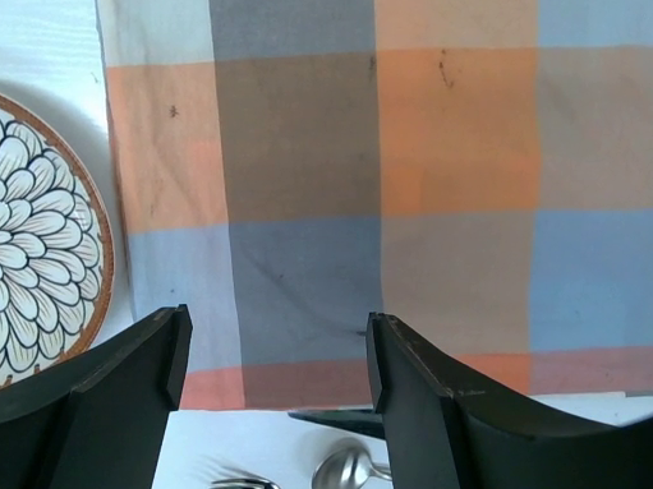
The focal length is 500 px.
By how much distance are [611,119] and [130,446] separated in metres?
0.350

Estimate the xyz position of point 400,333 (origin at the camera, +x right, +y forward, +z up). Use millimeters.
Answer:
(18, 125, -22)

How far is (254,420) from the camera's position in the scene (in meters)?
0.366

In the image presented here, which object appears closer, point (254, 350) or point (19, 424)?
point (19, 424)

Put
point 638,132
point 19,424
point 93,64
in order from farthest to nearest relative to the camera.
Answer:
point 638,132, point 93,64, point 19,424

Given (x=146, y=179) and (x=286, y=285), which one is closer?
(x=146, y=179)

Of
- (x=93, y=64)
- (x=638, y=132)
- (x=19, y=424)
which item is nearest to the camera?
(x=19, y=424)

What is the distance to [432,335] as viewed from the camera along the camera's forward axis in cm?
35.7

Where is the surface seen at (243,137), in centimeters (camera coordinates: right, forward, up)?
(-5.3, 32.1, 6.8)

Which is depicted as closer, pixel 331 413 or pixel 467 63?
pixel 467 63

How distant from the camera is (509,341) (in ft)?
1.191

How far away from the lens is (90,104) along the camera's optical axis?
0.313 m

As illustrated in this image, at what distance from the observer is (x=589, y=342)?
37.0 centimetres

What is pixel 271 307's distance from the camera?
345 mm

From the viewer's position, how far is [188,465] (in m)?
0.369

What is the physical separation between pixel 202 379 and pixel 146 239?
106 millimetres

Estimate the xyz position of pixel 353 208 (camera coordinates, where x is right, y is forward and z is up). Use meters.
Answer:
(0.017, 0.336, 0.023)

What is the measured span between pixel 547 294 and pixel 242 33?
0.883ft

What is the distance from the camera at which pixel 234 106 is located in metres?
0.317

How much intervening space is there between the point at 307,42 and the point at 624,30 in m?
0.200

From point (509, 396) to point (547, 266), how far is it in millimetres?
295

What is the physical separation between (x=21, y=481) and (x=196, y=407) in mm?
298

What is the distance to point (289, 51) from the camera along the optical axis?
0.315 meters
